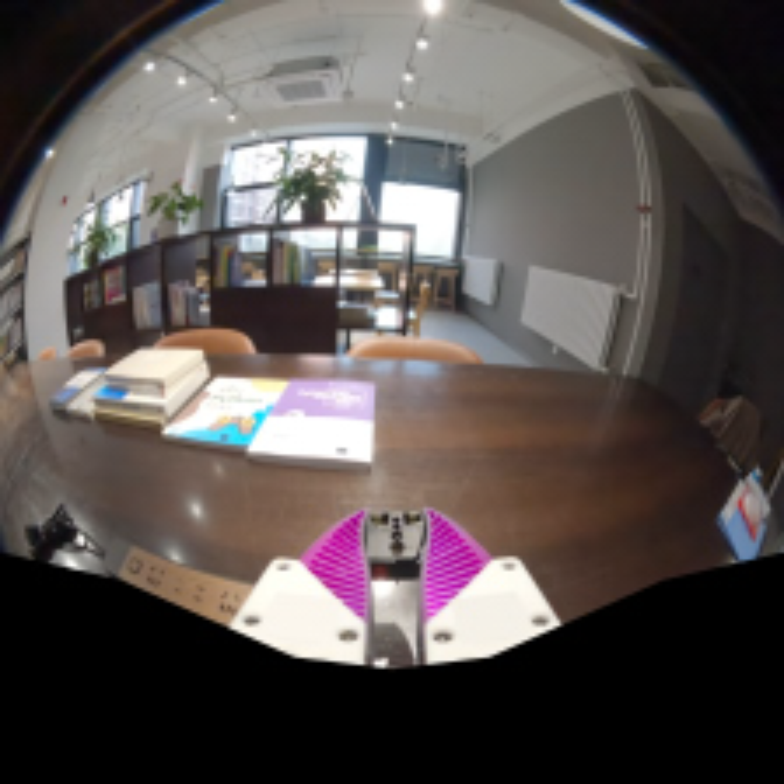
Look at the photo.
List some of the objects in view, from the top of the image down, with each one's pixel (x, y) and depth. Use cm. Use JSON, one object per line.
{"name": "green potted plant", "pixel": [306, 183], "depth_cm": 138.5}
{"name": "green potted plant", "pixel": [176, 204], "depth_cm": 144.7}
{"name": "white radiator", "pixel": [481, 281], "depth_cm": 485.9}
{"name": "brown chair", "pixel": [446, 288], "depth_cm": 613.0}
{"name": "white radiator", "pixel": [579, 316], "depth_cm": 237.5}
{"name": "dark wooden bookshelf", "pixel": [299, 316], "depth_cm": 160.9}
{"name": "brown chair", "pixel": [211, 341], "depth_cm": 89.7}
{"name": "brown chair", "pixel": [390, 348], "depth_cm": 92.2}
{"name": "thick beige book", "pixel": [145, 372], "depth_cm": 47.6}
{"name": "blue and yellow book", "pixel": [229, 411], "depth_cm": 53.0}
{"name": "purple and white book", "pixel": [320, 425], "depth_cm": 51.2}
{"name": "brown cardboard piece", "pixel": [215, 596], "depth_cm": 19.9}

